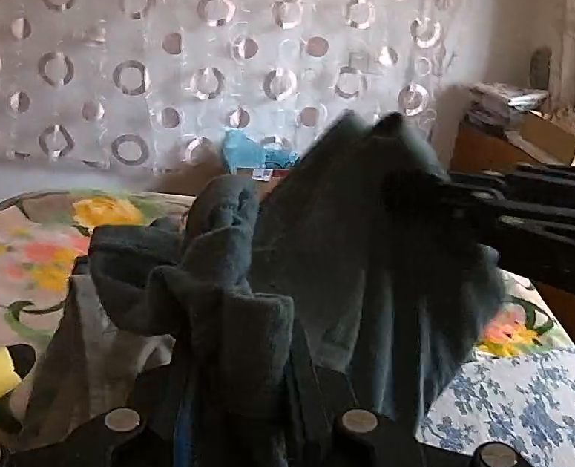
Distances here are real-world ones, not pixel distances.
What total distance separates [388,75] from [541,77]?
2.796ft

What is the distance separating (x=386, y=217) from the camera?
0.166 m

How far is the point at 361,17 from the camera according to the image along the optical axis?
1861 mm

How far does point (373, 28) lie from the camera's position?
1.897 m

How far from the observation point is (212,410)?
97mm

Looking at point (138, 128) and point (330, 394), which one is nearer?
point (330, 394)

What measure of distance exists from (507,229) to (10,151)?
2098 mm

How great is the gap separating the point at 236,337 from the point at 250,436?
24 millimetres

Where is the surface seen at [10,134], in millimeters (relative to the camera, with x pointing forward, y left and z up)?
(1721, 1205, 438)

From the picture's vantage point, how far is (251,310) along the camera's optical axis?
94 millimetres

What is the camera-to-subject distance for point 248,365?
9.4 centimetres

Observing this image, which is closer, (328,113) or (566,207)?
(566,207)

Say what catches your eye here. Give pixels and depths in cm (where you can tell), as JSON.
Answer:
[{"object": "wooden sideboard", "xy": [498, 151], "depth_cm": 196.8}, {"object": "grey folded garment", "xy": [83, 363]}, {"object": "blue-grey pants", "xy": [357, 289], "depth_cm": 15.0}, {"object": "blue-flowered sheet", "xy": [536, 415], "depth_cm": 38.2}]

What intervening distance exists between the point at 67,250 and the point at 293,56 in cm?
138.1

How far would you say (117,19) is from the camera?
1621 millimetres

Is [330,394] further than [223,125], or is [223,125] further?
[223,125]

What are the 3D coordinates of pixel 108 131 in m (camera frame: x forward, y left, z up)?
(1.829, 0.759, 0.437)

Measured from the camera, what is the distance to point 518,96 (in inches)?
74.33
